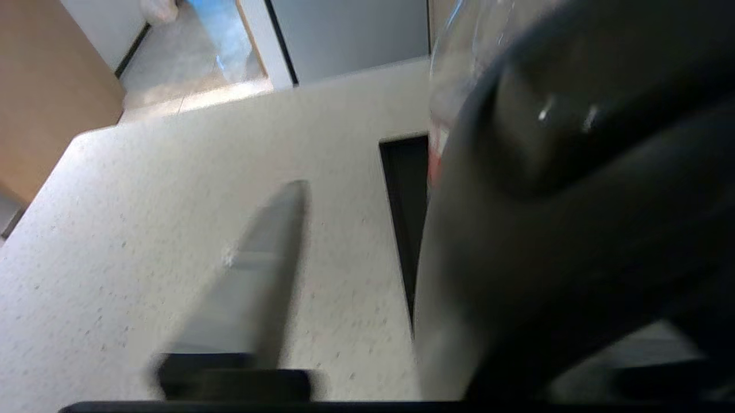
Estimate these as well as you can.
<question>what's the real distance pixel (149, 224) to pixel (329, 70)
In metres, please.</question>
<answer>1.127 m</answer>
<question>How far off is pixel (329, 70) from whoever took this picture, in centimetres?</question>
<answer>138.7 cm</answer>
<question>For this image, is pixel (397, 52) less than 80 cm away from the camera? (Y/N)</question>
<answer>N</answer>
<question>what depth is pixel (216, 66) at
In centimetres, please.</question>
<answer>223.5 cm</answer>
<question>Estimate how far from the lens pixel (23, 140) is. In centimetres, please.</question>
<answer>141.7 cm</answer>
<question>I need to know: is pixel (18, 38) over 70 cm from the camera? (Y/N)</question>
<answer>Y</answer>
